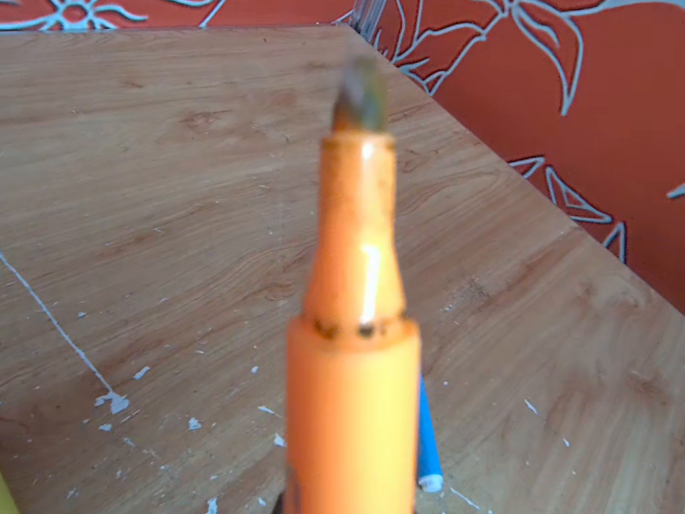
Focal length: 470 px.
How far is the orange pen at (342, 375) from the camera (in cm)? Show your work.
Real size ≈ 1.4 cm
Endpoints: (286, 374), (419, 377)
Apparent size = √((419 − 286)² + (377 − 374)²) = 133 px
Depth = focal length × real size ÷ apparent size = 470 × 1.4 ÷ 133 = 4.9 cm
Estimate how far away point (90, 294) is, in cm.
29.9
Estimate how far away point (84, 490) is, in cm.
23.1
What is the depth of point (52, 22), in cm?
48.8
